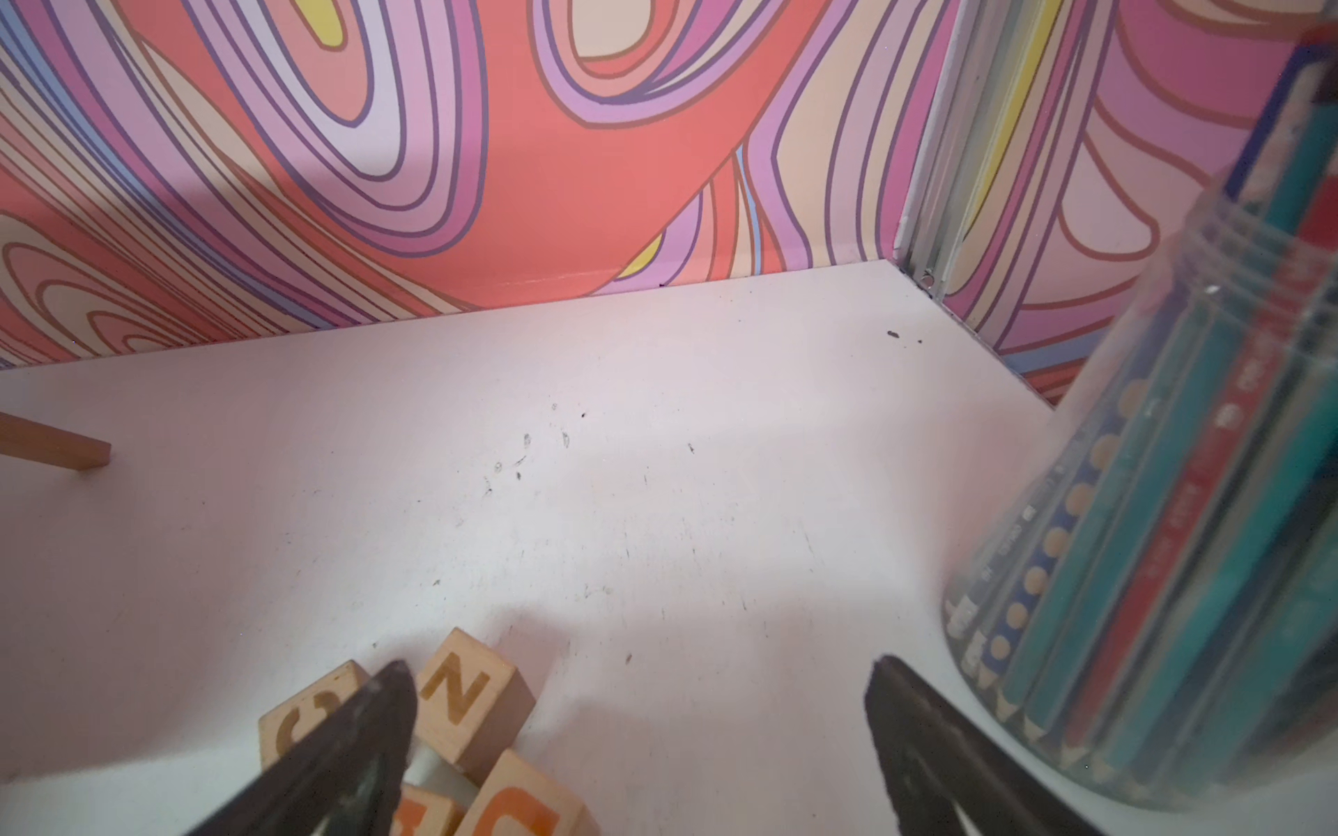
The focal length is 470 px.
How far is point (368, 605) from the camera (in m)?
0.21
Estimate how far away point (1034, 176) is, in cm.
31.8
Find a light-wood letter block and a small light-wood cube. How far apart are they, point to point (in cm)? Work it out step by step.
Light-wood letter block: at (304, 709), depth ≈ 15.7 cm
Small light-wood cube: at (476, 701), depth ≈ 15.3 cm
Offset across the image ≈ 5.9 cm
Depth offset = 15.7 − 15.3 = 0.4 cm
Distance = √(offset across the image² + depth offset²) = √(5.9² + 0.4²) = 5.9 cm
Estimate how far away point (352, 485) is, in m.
0.27
